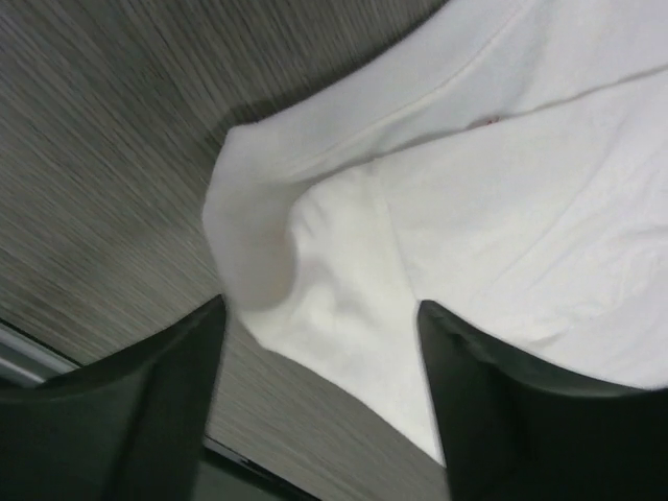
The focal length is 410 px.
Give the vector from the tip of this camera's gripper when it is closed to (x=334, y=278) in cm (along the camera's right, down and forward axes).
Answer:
(0.3, -0.4, 8.1)

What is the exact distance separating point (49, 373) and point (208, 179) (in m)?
0.142

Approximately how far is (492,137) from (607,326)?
241 mm

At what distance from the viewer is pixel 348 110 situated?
0.175 m

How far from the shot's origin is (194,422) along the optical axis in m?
0.106

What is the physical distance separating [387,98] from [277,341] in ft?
0.499

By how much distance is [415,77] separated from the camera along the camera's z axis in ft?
0.572

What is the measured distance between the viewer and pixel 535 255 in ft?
0.873

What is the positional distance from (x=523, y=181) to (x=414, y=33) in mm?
106

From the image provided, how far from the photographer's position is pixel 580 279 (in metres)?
0.294

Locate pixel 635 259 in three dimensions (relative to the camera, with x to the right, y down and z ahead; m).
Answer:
(0.220, 0.005, 0.296)

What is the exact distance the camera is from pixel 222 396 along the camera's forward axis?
26.7cm

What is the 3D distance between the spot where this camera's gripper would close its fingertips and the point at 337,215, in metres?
0.068

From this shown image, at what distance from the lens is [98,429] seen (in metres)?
0.062

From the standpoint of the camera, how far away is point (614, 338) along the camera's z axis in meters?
0.360

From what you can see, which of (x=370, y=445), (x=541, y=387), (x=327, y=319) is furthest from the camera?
(x=370, y=445)

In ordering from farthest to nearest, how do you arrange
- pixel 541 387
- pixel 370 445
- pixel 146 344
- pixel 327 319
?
pixel 370 445 → pixel 327 319 → pixel 146 344 → pixel 541 387

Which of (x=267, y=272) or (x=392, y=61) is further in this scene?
(x=267, y=272)

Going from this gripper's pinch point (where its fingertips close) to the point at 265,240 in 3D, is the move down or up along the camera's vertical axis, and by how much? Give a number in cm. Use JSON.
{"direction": "up", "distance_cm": 2.4}

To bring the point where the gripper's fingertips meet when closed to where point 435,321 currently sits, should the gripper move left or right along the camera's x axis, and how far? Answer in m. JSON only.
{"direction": "right", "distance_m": 0.033}

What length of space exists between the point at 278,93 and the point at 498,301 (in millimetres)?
206

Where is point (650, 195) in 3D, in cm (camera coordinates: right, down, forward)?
(20.4, -3.7, 26.2)

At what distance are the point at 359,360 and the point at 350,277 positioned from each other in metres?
0.077

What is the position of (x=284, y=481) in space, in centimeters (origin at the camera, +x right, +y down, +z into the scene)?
(-4.4, 20.1, 35.7)

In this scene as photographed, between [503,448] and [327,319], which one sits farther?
[327,319]

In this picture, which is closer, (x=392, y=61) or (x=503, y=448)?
(x=503, y=448)

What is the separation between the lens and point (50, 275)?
0.601 feet
